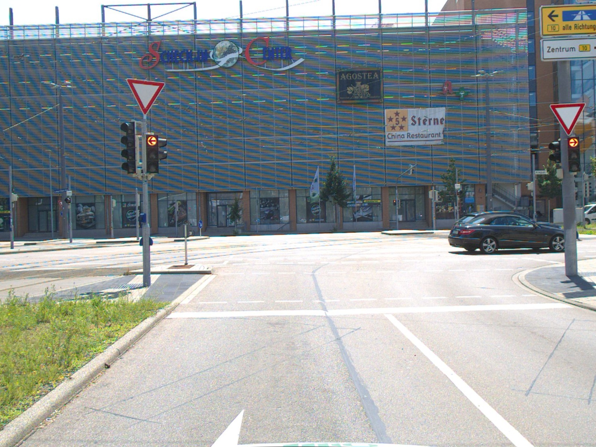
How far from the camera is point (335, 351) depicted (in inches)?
277

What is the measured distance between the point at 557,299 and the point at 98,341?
8.25 m

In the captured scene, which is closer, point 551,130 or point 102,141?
point 102,141

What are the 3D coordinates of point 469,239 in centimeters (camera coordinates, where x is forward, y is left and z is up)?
(2214, -630, -57)

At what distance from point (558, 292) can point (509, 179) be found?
60253 mm

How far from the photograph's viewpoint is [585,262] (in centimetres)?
1778

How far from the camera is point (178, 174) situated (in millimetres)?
69165

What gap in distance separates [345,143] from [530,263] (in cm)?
5190

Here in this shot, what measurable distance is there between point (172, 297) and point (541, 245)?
52.6 feet

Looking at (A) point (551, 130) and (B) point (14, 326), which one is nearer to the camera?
(B) point (14, 326)

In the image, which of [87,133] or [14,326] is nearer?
[14,326]

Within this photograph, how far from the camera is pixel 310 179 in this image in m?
68.9

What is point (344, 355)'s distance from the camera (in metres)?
6.81

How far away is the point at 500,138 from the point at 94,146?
46702mm

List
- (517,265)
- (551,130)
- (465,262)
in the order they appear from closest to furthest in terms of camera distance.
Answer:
(517,265) → (465,262) → (551,130)

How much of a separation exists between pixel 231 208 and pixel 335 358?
5371 centimetres

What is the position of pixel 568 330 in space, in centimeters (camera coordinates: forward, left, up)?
(811, -365, -138)

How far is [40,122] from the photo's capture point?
7125 cm

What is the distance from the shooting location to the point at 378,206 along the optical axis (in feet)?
228

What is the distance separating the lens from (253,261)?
20229 mm

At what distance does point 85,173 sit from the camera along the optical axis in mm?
69379

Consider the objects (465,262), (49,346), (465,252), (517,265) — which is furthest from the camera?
(465,252)

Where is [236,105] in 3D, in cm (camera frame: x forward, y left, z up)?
(6896, 708, 1292)
